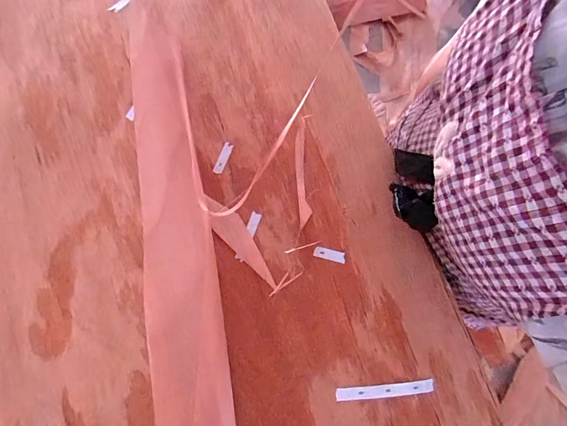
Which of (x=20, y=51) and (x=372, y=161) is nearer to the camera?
(x=372, y=161)

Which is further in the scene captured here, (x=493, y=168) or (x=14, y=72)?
(x=14, y=72)

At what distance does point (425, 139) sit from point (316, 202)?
0.514 feet

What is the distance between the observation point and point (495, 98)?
0.226 m

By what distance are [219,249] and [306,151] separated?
184mm

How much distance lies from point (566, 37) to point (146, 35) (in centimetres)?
52.0

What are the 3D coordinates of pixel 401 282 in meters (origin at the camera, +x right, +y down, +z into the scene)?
(0.155, 0.091, 0.434)

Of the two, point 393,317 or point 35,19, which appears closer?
point 393,317

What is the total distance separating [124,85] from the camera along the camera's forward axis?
51.7 centimetres

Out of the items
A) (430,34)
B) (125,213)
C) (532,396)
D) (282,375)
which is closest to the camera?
(282,375)

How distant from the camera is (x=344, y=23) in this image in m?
1.492

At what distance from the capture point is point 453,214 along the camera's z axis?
0.267 metres

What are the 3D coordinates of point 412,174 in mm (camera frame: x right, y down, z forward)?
(155, -47, 398)

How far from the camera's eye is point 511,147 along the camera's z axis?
20.7 cm

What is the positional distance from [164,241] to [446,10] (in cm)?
168.8

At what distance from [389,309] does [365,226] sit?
0.110 m

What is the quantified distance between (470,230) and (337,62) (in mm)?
362

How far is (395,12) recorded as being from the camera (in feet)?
4.923

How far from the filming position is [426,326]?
42.2 centimetres

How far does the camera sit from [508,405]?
41.64 inches

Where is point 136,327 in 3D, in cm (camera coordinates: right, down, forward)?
(-19.0, 14.8, 42.8)

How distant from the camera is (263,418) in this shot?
400 mm

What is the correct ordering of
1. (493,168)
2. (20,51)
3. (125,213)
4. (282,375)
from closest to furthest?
(493,168) → (282,375) → (125,213) → (20,51)
